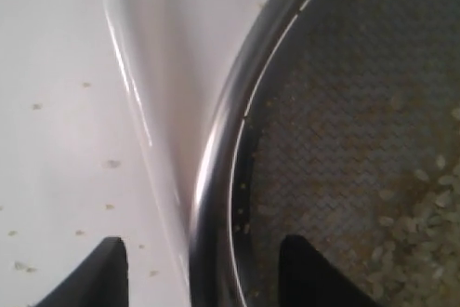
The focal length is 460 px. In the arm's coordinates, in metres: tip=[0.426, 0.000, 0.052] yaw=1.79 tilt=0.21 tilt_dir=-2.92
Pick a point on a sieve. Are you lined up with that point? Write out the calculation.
Sieve: at (220, 186)
Spot straight below the gripper: (201, 247)
Error right in the image ≈ 0.005 m
Error up in the image ≈ 0.018 m
Image right, in the arm's axes = (cos(yaw), sin(yaw)) = (cos(1.79), sin(1.79)) = (-0.217, 0.976)
Image up, in the arm's axes = (-sin(yaw), cos(yaw)) = (-0.976, -0.217)
Move = error right · image right + error up · image up = 0.005 · (-0.217, 0.976) + 0.018 · (-0.976, -0.217) = (-0.019, 0.001) m
Goal = tip + move = (0.426, 0.000) + (-0.019, 0.001) = (0.407, 0.001) m
Length of the move = √((-0.019)² + 0.001²) = 0.019 m
Lined up (within 0.02 m)? 0.019 < 0.02, so yes
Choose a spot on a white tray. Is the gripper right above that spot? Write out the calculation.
White tray: at (146, 47)
Spot straight below the gripper: (201, 247)
Error right in the image ≈ -0.019 m
Error up in the image ≈ 0.059 m
Image right, in the arm's axes = (cos(yaw), sin(yaw)) = (cos(1.79), sin(1.79)) = (-0.217, 0.976)
Image up, in the arm's axes = (-sin(yaw), cos(yaw)) = (-0.976, -0.217)
Move = error right · image right + error up · image up = -0.019 · (-0.217, 0.976) + 0.059 · (-0.976, -0.217) = (-0.053, -0.031) m
Goal = tip + move = (0.426, 0.000) + (-0.053, -0.031) = (0.373, -0.031) m
Length of the move = √((-0.053)² + (-0.031)²) = 0.061 m
Lined up (within 0.02 m)? 0.061 ≥ 0.02, so no
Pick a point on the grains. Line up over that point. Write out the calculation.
Grains: at (453, 225)
Spot straight below the gripper: (201, 247)
Error right in the image ≈ 0.074 m
Error up in the image ≈ 0.007 m
Image right, in the arm's axes = (cos(yaw), sin(yaw)) = (cos(1.79), sin(1.79)) = (-0.217, 0.976)
Image up, in the arm's axes = (-sin(yaw), cos(yaw)) = (-0.976, -0.217)
Move = error right · image right + error up · image up = 0.074 · (-0.217, 0.976) + 0.007 · (-0.976, -0.217) = (-0.023, 0.071) m
Goal = tip + move = (0.426, 0.000) + (-0.023, 0.071) = (0.403, 0.071) m
Length of the move = √((-0.023)² + 0.071²) = 0.075 m
Already lined up (within 0.02 m)? 0.075 ≥ 0.02, so no
